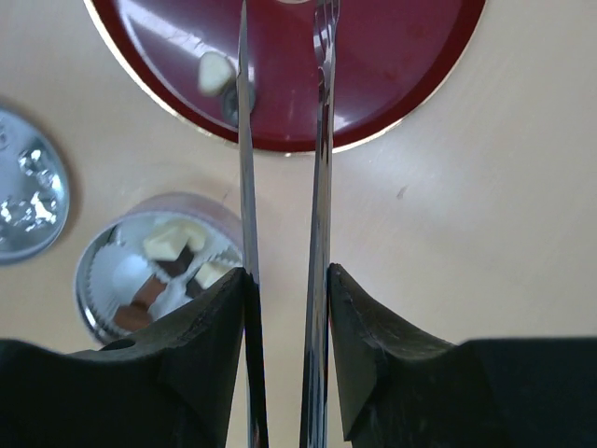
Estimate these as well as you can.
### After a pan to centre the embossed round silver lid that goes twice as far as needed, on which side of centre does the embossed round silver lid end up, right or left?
right

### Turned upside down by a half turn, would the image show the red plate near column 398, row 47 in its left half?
yes

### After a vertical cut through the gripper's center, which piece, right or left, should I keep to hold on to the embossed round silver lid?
left

